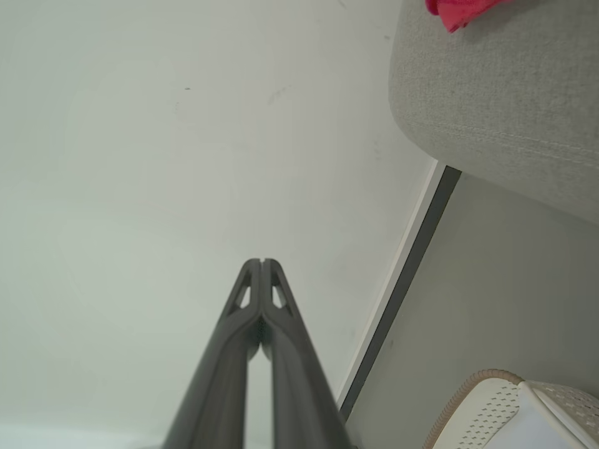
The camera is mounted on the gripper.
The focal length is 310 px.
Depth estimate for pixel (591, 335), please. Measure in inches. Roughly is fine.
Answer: 16 in
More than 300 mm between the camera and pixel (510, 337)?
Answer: yes
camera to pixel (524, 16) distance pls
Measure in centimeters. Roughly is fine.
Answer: 18 cm
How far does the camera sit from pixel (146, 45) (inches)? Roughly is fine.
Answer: 19 in
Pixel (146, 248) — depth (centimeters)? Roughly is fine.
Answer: 63 cm
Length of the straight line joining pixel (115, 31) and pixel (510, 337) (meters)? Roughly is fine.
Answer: 0.82 m
